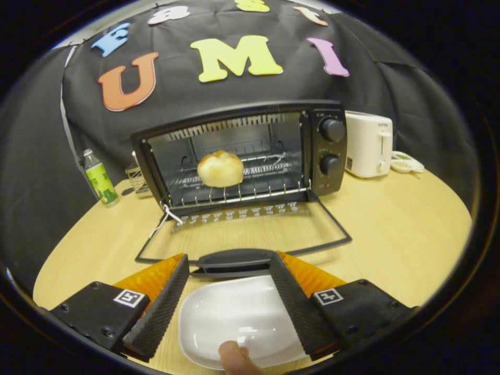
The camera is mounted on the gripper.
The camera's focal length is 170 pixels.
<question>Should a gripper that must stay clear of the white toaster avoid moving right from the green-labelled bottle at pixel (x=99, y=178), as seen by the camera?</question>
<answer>Yes</answer>
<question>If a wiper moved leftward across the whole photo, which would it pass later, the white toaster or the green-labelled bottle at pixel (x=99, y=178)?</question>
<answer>The green-labelled bottle</answer>
